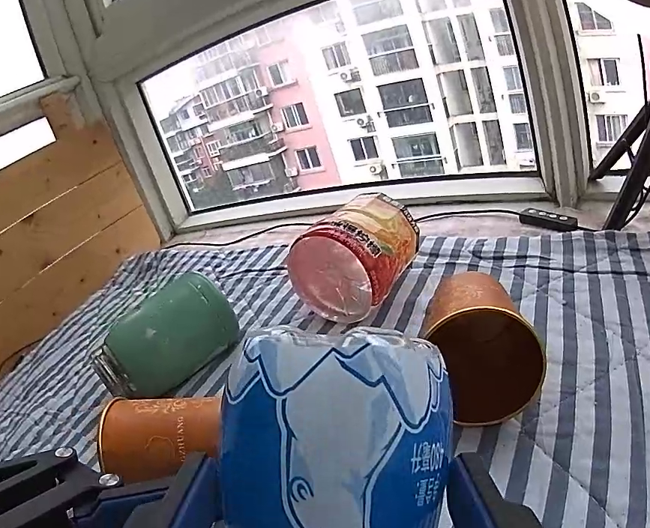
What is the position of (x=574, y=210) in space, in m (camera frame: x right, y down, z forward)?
(0.291, -0.072, 0.488)

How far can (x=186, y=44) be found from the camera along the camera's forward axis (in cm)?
66.8

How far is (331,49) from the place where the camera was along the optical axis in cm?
60.8

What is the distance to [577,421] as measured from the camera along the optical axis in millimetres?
223

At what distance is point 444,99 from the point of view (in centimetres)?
57.8

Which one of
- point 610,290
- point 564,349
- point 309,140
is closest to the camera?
point 564,349

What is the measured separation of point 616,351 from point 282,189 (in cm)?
61.2

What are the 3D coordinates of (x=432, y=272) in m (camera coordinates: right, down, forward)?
(0.100, 0.006, 0.423)

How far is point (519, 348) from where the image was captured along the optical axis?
24.3cm

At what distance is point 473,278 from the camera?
29.1 cm

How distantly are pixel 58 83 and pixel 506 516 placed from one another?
0.903 metres

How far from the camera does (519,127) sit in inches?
21.51

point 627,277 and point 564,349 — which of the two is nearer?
point 564,349

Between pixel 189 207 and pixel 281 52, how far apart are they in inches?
15.15

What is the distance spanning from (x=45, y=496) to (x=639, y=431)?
0.277 m

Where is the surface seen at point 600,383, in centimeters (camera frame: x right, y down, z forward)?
(16.9, 6.7, 24.1)

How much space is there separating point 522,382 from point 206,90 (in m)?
0.694

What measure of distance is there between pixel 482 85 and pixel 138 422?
0.539 m

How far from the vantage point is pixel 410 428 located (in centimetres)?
10.0

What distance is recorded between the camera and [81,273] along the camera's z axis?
28.07 inches

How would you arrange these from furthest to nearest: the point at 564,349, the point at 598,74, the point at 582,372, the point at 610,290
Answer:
the point at 598,74 → the point at 610,290 → the point at 564,349 → the point at 582,372

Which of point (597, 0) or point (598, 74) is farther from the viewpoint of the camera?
point (598, 74)

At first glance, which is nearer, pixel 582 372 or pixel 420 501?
pixel 420 501
